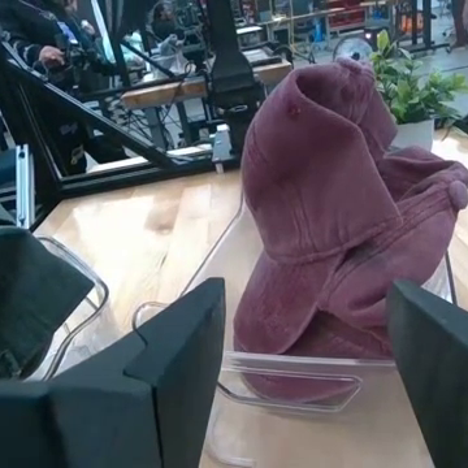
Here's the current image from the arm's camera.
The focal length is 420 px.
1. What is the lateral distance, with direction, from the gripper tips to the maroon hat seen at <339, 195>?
Right by 2.5 cm
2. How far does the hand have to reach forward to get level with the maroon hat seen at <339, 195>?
About 11.4 cm
